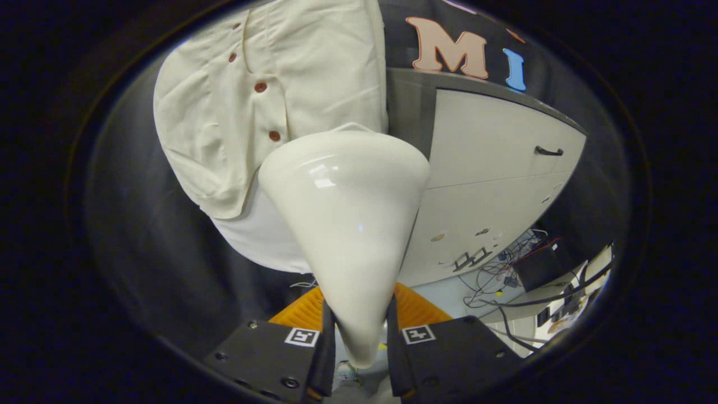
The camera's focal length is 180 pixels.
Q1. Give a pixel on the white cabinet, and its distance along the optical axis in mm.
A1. [493, 185], 207mm

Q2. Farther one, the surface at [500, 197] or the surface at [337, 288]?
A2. The surface at [500, 197] is the farther one.

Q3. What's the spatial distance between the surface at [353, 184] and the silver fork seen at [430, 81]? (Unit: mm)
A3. I don't see any silver fork in this image.

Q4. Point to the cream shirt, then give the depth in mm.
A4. [257, 101], 136mm

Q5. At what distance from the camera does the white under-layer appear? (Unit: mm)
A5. Roughly 297mm from the viewpoint.

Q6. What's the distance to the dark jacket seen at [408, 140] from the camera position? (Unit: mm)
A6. The camera can't see the dark jacket from here.

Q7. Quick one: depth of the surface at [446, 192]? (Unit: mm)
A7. Looks like 210mm.

